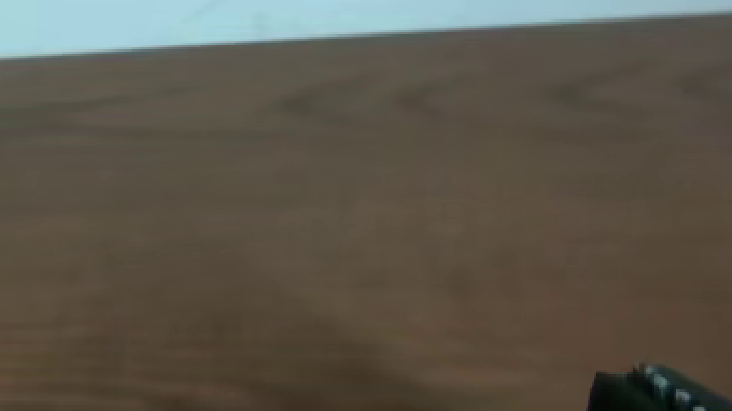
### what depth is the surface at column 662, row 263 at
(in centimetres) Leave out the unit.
41.0

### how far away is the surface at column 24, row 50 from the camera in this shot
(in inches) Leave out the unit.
22.7

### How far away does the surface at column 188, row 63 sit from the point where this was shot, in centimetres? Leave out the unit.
57.0

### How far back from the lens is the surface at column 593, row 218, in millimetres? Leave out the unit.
436

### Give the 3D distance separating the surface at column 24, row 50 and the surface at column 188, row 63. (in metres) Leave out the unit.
0.153

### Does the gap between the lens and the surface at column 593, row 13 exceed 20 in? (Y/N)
Y

